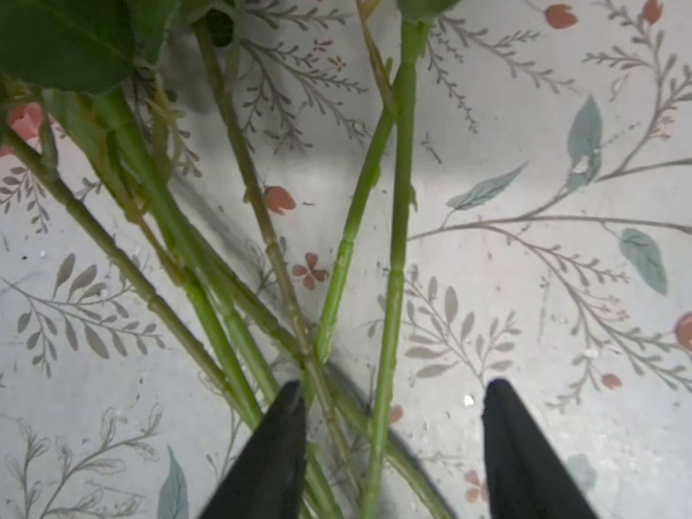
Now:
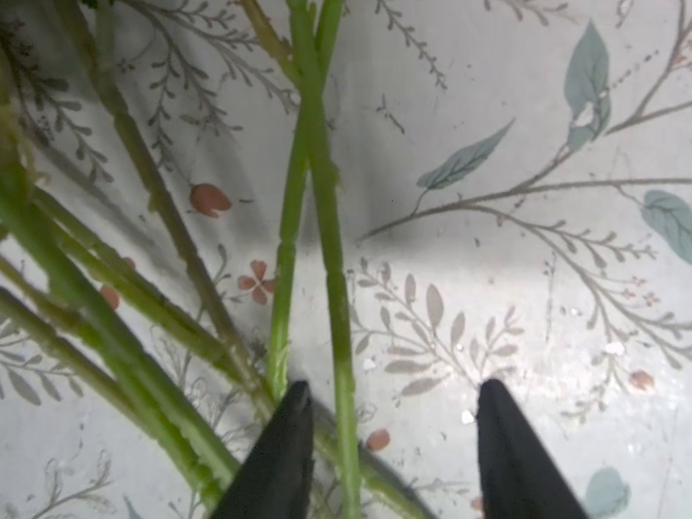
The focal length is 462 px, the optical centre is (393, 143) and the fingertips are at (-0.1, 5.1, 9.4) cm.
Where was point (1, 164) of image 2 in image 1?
[149, 150]
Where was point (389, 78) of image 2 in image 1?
[433, 120]
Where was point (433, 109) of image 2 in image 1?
[465, 147]
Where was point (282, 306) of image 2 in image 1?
[336, 290]
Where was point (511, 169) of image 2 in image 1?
[522, 200]
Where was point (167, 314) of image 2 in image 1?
[237, 288]
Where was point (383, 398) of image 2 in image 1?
[401, 378]
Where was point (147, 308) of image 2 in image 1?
[222, 282]
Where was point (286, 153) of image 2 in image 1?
[354, 169]
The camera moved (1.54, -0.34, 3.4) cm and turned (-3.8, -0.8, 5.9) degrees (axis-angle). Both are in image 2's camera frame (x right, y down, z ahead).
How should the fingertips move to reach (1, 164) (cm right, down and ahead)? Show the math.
Same point in image 1: (149, 150)
Lens distortion: small
Corrected for the turn = (149, 150) rotated by (3.8, 0.8, -5.9) degrees = (158, 144)
Shift in x = 158 − 1 = 157 px
Pixels from centre = 158 − 393 = -235 px
Depth = (focal length × move right − pixels from centre × move ahead) ÷ shift = (462 × 1.54 − (-235) × 3.4) ÷ 157 = (711.48 − (-799)) ÷ 157 = 1510.48 ÷ 157 = 9.6 cm
Right of the camera = (x − centre x) × depth ÷ focal length = (1 − 393) × 9.6 ÷ 462 = -8.1 cm
Down from the camera = (y − centre y) × depth ÷ focal length = (164 − 143) × 9.6 ÷ 462 = 0.4 cm
From the fingertips = (right, down, depth) − fingertips = (-8.1, 0.4, 9.6) − (-0.1, 5.1, 9.4) = (-8.0, -4.7, 0.2) cm
Is that point where the fingertips would close? no
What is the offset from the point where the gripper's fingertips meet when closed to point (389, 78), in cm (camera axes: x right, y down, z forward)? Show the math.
Same point in image 1: (433, 120)
Lens distortion: small
Corrected for the turn = (433, 120) rotated by (3.8, 0.8, -5.9) degrees = (436, 85)
Shift in x = 436 − 389 = 47 px
Pixels from centre = 436 − 393 = 43 px
Depth = (focal length × move right − pixels from centre × move ahead) ÷ shift = (462 × 1.54 − 43 × 3.4) ÷ 47 = (711.48 − 146.2) ÷ 47 = 565.28 ÷ 47 = 12.0 cm
Right of the camera = (x − centre x) × depth ÷ focal length = (389 − 393) × 12.0 ÷ 462 = -0.1 cm
Down from the camera = (y − centre y) × depth ÷ focal length = (78 − 143) × 12.0 ÷ 462 = -1.7 cm
From the fingertips = (right, down, depth) − fingertips = (-0.1, -1.7, 12.0) − (-0.1, 5.1, 9.4) = (0.0, -6.8, 2.6) cm
Is that point where the fingertips would close? no
